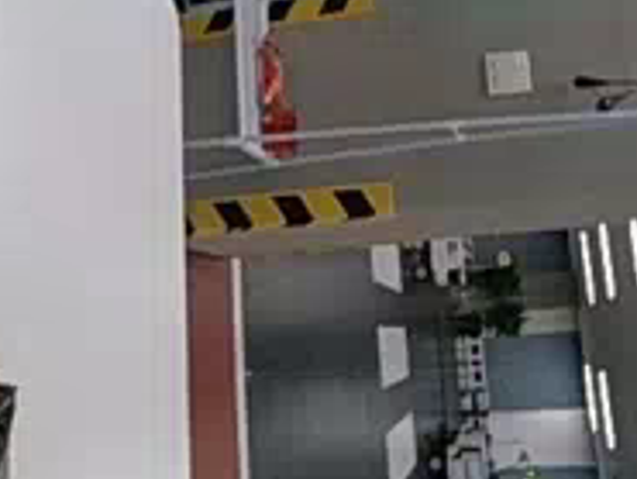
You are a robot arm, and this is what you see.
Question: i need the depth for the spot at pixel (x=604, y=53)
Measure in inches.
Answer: 82.2 inches

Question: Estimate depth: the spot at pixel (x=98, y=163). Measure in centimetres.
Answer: 51.6 centimetres

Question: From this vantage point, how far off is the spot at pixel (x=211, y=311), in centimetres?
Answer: 294.4 centimetres

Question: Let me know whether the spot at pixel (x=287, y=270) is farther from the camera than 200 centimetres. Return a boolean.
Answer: true

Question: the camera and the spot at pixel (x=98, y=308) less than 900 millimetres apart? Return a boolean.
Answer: true

